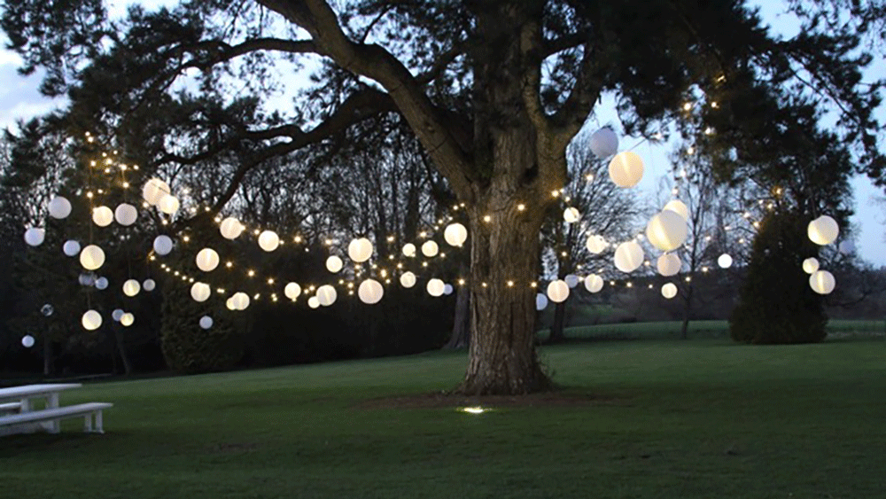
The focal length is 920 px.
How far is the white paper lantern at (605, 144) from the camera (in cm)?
903.9
